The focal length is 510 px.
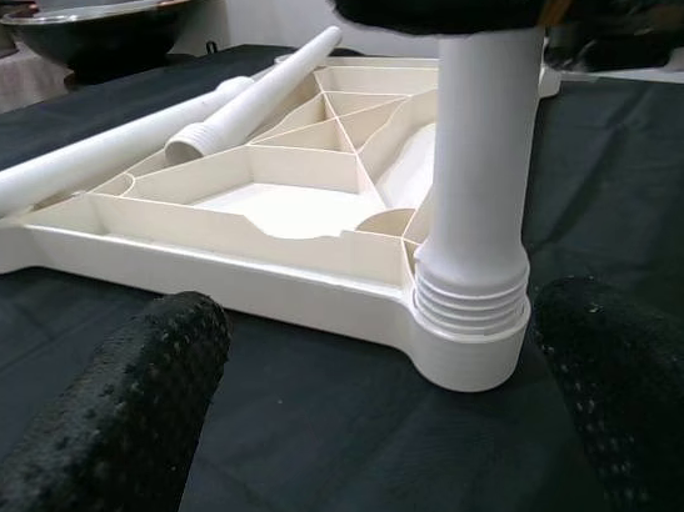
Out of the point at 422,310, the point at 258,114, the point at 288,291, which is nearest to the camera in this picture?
the point at 422,310

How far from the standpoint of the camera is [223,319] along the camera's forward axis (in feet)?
0.330

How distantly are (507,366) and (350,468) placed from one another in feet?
0.258

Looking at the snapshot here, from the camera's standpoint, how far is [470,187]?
0.179 metres

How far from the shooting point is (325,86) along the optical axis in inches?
24.02

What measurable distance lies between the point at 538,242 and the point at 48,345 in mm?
296

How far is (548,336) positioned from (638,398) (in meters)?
0.027

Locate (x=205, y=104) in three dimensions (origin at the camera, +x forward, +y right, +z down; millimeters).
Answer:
(479, -127, -142)

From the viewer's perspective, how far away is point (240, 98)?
0.491 meters

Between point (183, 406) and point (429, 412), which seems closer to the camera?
point (183, 406)

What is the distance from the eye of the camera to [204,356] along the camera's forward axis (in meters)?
0.089

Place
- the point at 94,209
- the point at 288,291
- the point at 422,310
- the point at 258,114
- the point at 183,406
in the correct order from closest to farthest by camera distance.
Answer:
the point at 183,406 < the point at 422,310 < the point at 288,291 < the point at 94,209 < the point at 258,114

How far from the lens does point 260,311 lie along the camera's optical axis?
0.270 meters

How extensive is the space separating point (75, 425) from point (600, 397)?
74mm

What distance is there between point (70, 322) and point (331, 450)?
0.573 feet

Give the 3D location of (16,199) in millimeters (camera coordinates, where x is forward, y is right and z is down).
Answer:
(325, -206, -36)

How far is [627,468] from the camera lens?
0.235 ft

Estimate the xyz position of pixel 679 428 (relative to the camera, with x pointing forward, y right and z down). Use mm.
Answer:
(63, 42, 22)

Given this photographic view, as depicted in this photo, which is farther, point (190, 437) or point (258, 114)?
point (258, 114)

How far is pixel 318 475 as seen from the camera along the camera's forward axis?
19.5cm

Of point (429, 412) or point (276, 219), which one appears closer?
point (429, 412)

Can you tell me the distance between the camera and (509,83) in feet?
0.520

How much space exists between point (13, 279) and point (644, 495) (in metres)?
0.362
